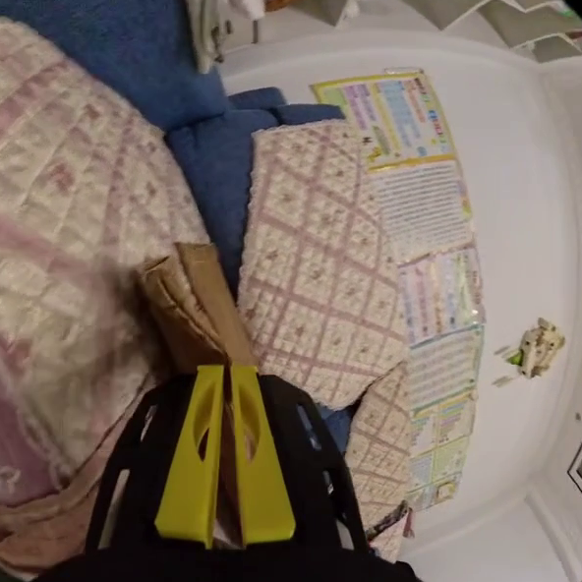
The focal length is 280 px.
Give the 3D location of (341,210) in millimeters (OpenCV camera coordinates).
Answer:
(250, -389, 1350)

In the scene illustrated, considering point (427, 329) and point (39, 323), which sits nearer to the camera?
point (39, 323)

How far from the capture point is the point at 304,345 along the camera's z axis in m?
1.273

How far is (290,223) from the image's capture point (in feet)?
3.936

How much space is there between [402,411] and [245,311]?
1374mm

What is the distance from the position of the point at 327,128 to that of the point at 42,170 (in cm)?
134.0

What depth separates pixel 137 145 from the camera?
0.642 m

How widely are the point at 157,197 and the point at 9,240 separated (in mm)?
529

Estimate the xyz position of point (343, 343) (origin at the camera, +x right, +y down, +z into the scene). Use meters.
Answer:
(0.272, 0.257, 1.400)

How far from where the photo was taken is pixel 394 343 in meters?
1.614

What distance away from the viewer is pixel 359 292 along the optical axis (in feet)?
4.668

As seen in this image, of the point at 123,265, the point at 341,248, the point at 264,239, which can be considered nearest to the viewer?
the point at 123,265

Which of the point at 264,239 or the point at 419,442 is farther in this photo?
the point at 419,442

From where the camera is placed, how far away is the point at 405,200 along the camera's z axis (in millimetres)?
2019

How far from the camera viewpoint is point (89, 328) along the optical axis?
274mm

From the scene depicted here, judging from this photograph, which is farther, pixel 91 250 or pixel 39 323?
pixel 91 250

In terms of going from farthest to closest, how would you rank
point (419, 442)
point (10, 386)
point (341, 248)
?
point (419, 442) > point (341, 248) > point (10, 386)

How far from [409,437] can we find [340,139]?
6.352 ft

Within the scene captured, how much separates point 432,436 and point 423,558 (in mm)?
2308

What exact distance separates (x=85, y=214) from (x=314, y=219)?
1.045m

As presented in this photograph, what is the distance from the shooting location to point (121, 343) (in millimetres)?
318

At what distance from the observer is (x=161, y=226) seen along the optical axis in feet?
2.098

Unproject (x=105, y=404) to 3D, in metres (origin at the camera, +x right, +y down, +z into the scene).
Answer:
(-0.219, 0.127, 0.258)
